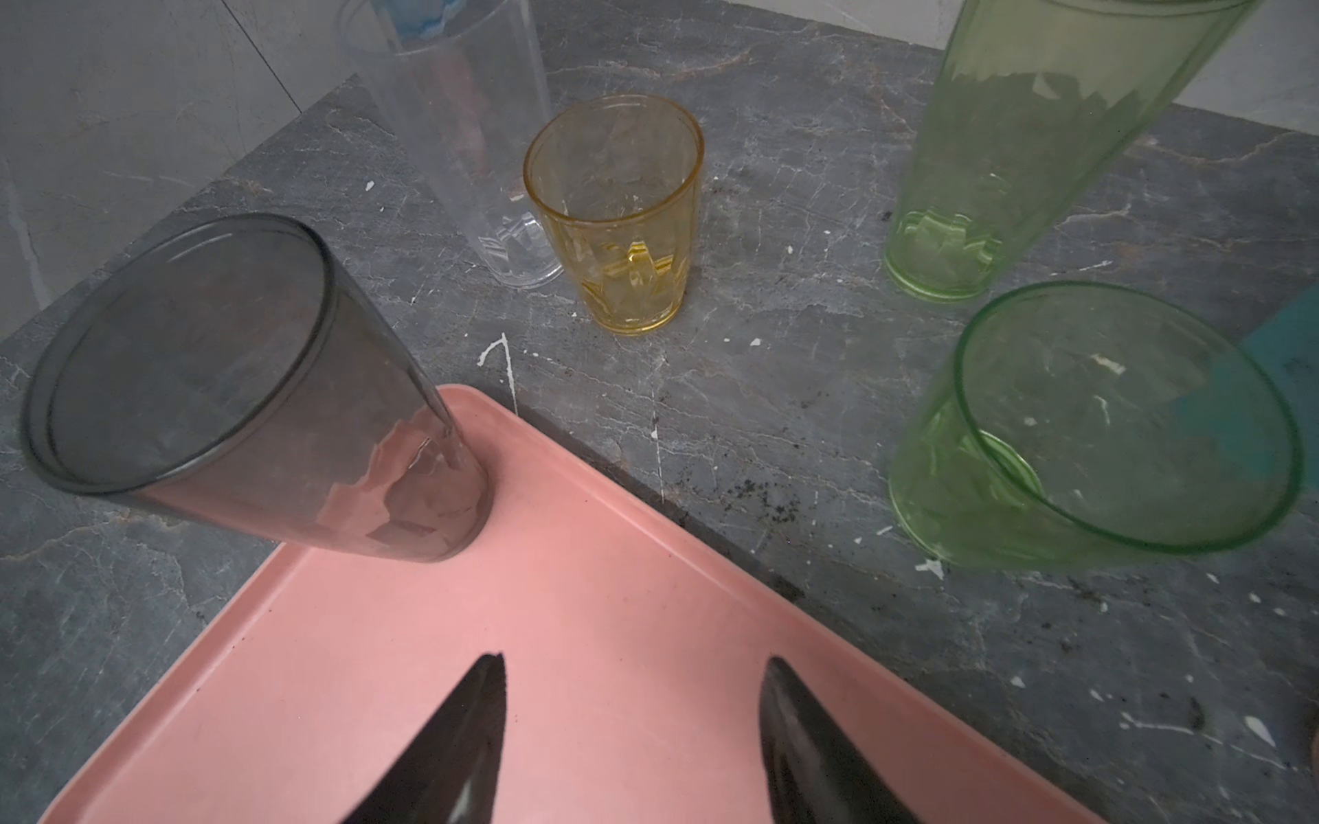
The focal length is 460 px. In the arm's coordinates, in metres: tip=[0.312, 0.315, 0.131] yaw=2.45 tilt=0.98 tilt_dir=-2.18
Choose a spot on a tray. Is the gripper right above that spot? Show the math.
Tray: at (634, 630)
Spot straight below the gripper: (658, 679)
Error right in the picture ≈ -0.010 m
Error up in the picture ≈ 0.018 m
Picture right, in the arm's axes = (cos(yaw), sin(yaw)) = (cos(2.45), sin(2.45)) = (-0.770, 0.638)
Picture up, in the arm's axes = (-sin(yaw), cos(yaw)) = (-0.638, -0.770)
Move = error right · picture right + error up · picture up = -0.010 · (-0.770, 0.638) + 0.018 · (-0.638, -0.770) = (-0.004, -0.020) m
Goal = tip + move = (0.312, 0.315) + (-0.004, -0.020) = (0.308, 0.295) m
Distance to move = √((-0.004)² + (-0.020)²) = 0.02040 m
Lined up (within 0.02 m)? 0.02040 ≥ 0.02, so no
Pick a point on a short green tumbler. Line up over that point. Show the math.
Short green tumbler: at (1161, 461)
Spot straight below the gripper: (658, 679)
Error right in the picture ≈ 0.175 m
Error up in the picture ≈ 0.058 m
Picture right, in the arm's axes = (cos(yaw), sin(yaw)) = (cos(2.45), sin(2.45)) = (-0.770, 0.638)
Picture up, in the arm's axes = (-sin(yaw), cos(yaw)) = (-0.638, -0.770)
Move = error right · picture right + error up · picture up = 0.175 · (-0.770, 0.638) + 0.058 · (-0.638, -0.770) = (-0.172, 0.067) m
Goal = tip + move = (0.312, 0.315) + (-0.172, 0.067) = (0.140, 0.382) m
Distance to move = √((-0.172)² + 0.067²) = 0.185 m
Lined up before the move (within 0.02 m)? 0.185 ≥ 0.02, so no
